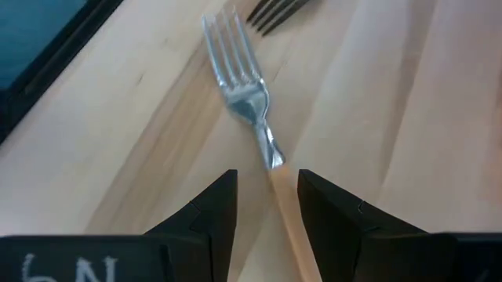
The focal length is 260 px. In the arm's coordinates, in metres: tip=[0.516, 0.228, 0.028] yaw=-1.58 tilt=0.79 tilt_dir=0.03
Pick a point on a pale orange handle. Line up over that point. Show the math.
Pale orange handle: pixel (287, 197)
Where the gripper would land: (272, 190)
Gap right in the image ≈ 0.007 m
Gap up in the image ≈ -0.003 m
Image right, in the arm's axes = (cos(yaw), sin(yaw)) = (cos(-1.58), sin(-1.58)) = (-0.009, -1.000)
Image up, in the arm's axes = (-sin(yaw), cos(yaw)) = (1.000, -0.009)
Move = gap right × image right + gap up × image up = 0.007 × (-0.009, -1.000) + (-0.003) × (1.000, -0.009) = (-0.003, -0.007) m
Target = tip + move = (0.516, 0.228) + (-0.003, -0.007) = (0.513, 0.221) m
Length of the move = √((-0.003)² + (-0.007)²) = 0.008 m
Lined up before moving (within 0.02 m)? 0.008 < 0.02, so yes
